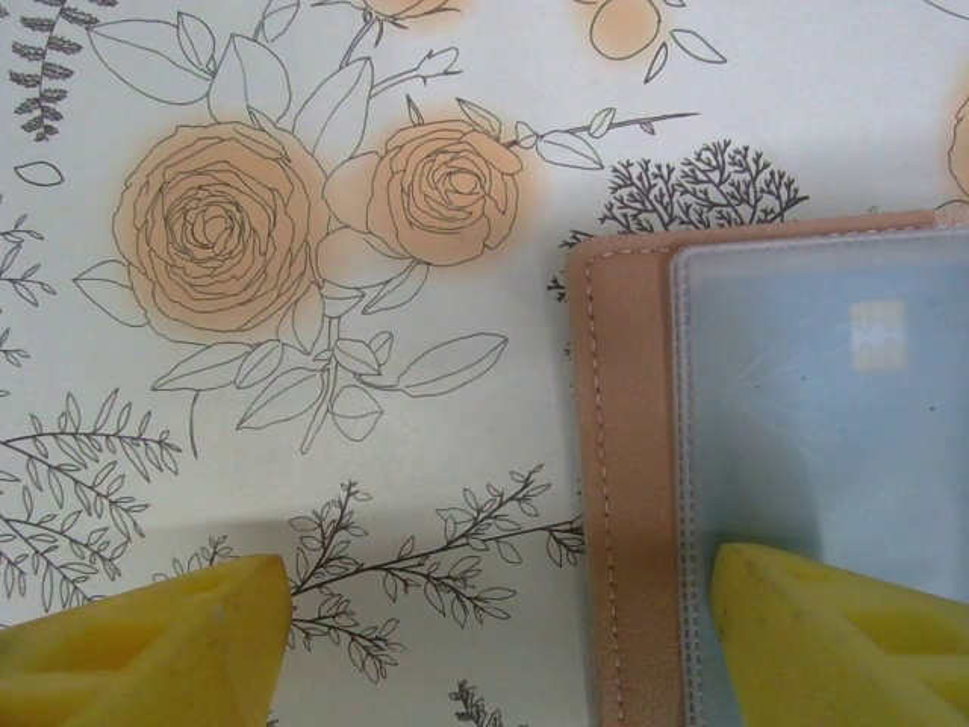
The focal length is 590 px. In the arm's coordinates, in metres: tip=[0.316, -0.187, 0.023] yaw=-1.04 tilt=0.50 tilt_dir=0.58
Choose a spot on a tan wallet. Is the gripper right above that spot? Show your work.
Tan wallet: at (621, 303)
Where the gripper would land: (502, 563)
Error right in the image ≈ 0.021 m
Error up in the image ≈ 0.043 m
Image right, in the arm's axes = (cos(yaw), sin(yaw)) = (cos(-1.04), sin(-1.04)) = (0.506, -0.862)
Image up, in the arm's axes = (-sin(yaw), cos(yaw)) = (0.862, 0.506)
Move = error right × image right + error up × image up = 0.021 × (0.506, -0.862) + 0.043 × (0.862, 0.506) = (0.048, 0.004) m
New position = tip + move = (0.316, -0.187) + (0.048, 0.004) = (0.364, -0.183) m
Distance to move = √(0.048² + 0.004²) = 0.048 m
Lined up (within 0.02 m)? 0.048 ≥ 0.02, so no
